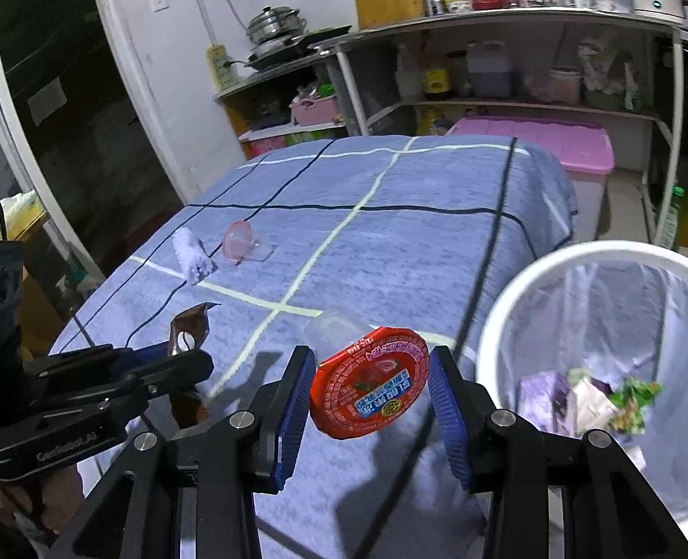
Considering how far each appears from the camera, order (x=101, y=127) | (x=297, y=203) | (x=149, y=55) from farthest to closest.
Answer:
(x=101, y=127)
(x=149, y=55)
(x=297, y=203)

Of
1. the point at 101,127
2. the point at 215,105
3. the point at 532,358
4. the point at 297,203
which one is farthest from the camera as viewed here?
the point at 101,127

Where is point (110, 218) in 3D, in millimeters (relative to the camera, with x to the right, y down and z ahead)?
(-2267, -567, 2603)

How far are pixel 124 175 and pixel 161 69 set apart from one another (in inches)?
80.38

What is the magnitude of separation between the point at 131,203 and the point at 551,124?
3364mm

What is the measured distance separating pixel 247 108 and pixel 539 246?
1.508 meters

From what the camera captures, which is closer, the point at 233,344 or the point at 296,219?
the point at 233,344

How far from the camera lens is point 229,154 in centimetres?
146.7

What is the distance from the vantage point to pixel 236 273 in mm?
360

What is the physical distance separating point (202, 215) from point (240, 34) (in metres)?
1.365

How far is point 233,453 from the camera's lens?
0.219 ft

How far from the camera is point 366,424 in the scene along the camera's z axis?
4.39 inches

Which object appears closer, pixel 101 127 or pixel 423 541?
pixel 423 541

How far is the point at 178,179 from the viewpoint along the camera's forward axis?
1.386 metres

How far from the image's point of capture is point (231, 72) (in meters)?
1.301

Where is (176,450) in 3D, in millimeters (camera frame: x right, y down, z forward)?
(-44, 44, 71)

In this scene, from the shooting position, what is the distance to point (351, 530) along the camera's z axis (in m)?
0.137

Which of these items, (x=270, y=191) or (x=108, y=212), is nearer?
(x=270, y=191)

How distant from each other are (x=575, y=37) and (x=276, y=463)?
136.0 cm

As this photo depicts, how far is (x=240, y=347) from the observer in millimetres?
268

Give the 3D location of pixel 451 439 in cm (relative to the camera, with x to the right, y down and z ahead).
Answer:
(2.9, 4.5, 8.1)

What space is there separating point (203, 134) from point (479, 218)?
1447 mm

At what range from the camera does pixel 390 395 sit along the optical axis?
111mm
